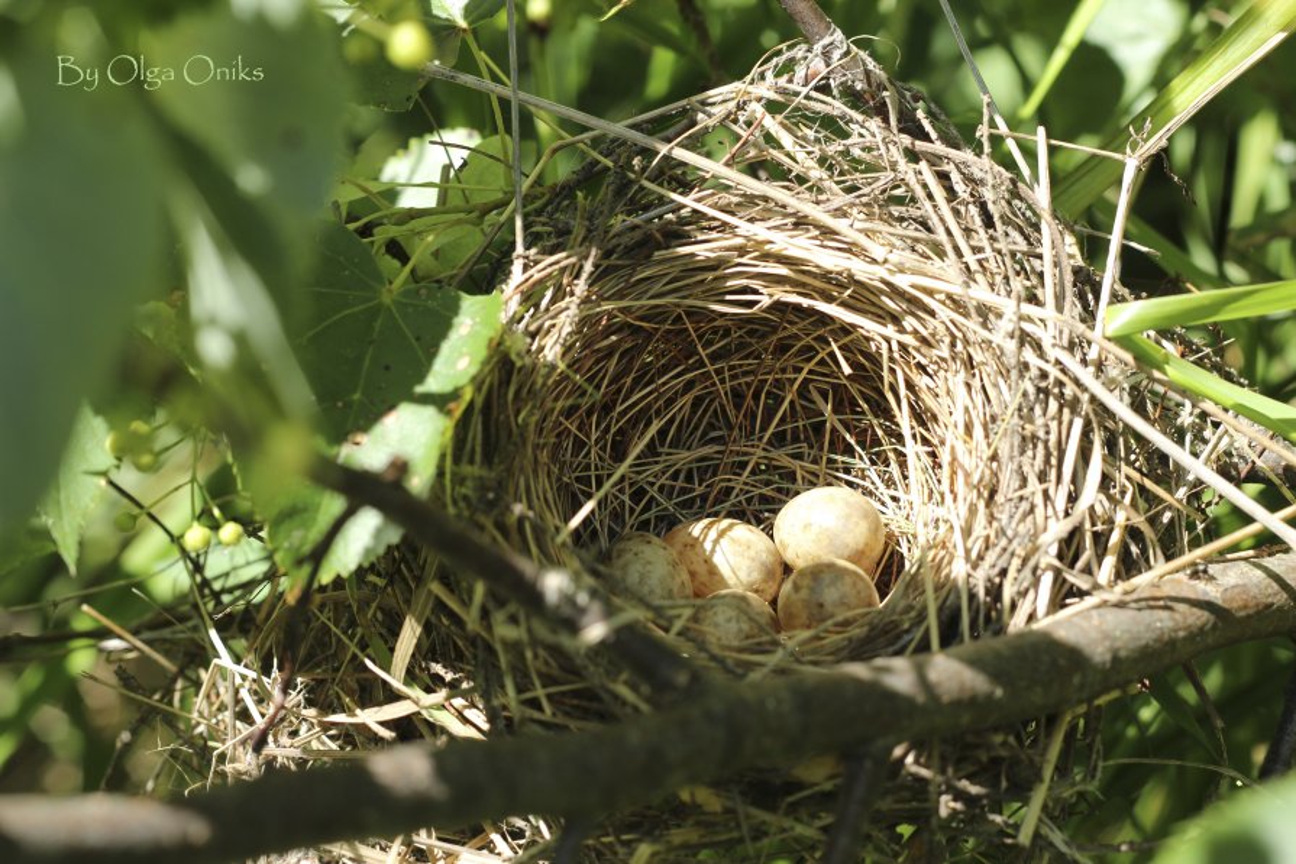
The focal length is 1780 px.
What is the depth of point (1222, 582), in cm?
30.8
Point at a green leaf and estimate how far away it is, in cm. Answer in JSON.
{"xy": [375, 392], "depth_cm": 29.9}
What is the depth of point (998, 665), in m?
0.278
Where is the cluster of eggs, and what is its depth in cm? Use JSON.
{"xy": [759, 568], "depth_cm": 38.0}
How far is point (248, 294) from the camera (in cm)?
18.5
